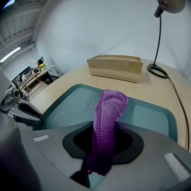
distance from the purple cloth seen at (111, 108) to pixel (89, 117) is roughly 7 cm
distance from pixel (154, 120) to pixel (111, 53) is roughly 86 cm
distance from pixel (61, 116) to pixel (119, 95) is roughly 16 cm
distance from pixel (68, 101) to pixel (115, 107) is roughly 15 cm
